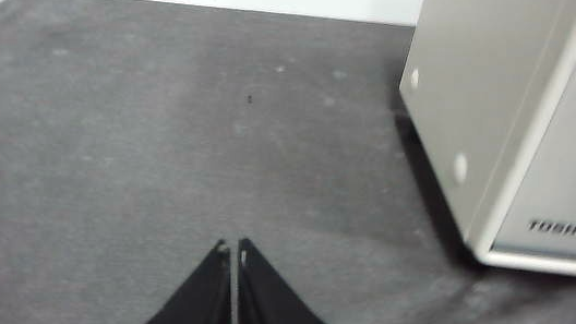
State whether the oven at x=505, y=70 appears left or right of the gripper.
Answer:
right
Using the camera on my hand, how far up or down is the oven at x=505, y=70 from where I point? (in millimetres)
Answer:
up 13
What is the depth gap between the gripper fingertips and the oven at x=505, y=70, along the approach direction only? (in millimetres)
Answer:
148
